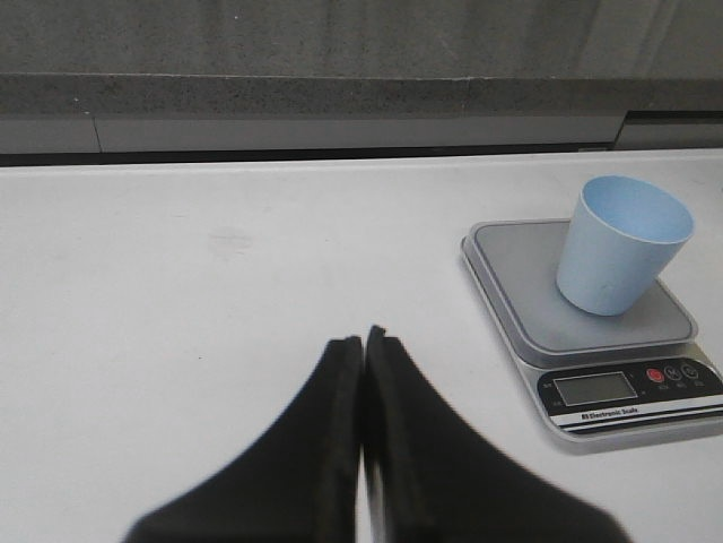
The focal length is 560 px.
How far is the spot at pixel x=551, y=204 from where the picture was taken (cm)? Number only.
57.3

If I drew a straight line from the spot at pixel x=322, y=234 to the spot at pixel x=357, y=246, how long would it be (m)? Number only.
0.034

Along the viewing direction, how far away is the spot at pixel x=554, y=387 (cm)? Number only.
38.1

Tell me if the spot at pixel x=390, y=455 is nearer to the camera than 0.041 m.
No

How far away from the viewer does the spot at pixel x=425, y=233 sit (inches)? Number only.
20.3

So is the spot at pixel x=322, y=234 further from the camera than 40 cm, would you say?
Yes

